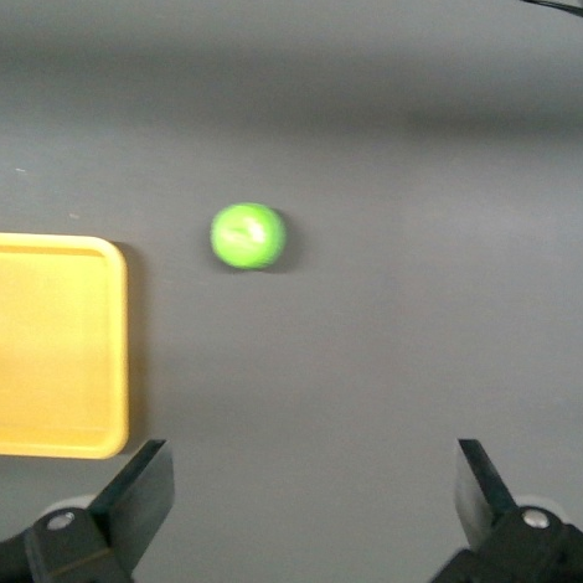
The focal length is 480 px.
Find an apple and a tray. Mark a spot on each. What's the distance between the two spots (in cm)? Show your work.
Apple: pixel (248, 236), depth ≈ 50.5 cm
Tray: pixel (24, 347), depth ≈ 57.9 cm
Difference in the image plane ≈ 31.5 cm
Depth difference = 57.9 - 50.5 = 7.4 cm
Distance = √(difference in the image plane² + depth difference²) = √(31.5² + 7.4²) = 32.4 cm
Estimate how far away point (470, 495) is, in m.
0.129
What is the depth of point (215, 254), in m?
0.571
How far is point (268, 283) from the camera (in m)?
0.575
